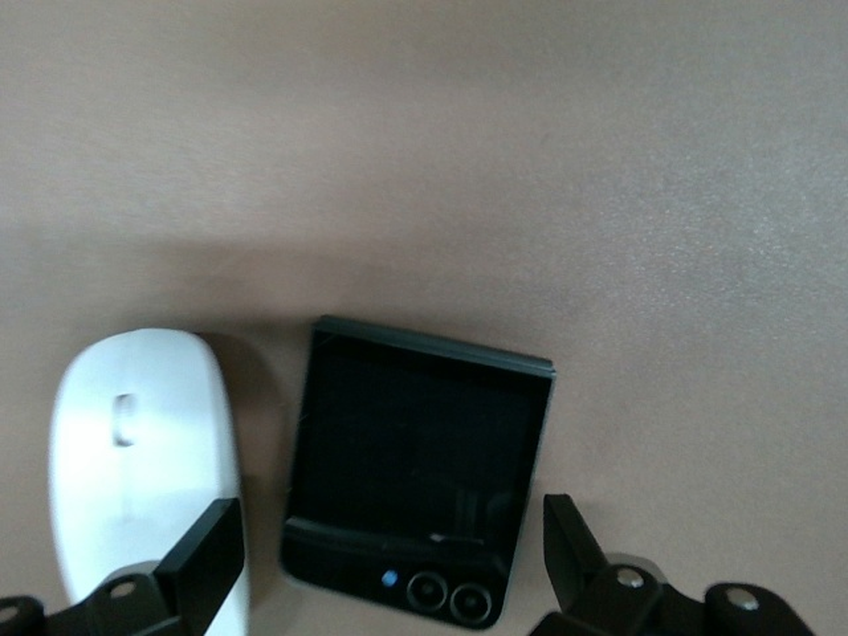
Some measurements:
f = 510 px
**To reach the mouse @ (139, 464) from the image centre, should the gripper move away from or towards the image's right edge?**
Away from

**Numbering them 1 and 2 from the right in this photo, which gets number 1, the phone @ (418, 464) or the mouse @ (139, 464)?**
The phone

